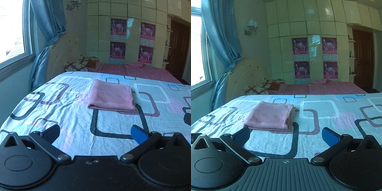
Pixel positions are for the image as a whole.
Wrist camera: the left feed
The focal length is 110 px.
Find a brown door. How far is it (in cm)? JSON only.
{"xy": [177, 47], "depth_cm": 245.3}
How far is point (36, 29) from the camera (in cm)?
81.5
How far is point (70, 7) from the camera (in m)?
1.210
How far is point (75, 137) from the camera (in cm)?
35.5
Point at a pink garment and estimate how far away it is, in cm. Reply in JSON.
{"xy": [111, 95], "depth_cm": 51.7}
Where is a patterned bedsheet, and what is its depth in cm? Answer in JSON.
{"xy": [72, 120], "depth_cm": 42.7}
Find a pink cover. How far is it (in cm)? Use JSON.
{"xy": [135, 70], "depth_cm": 178.5}
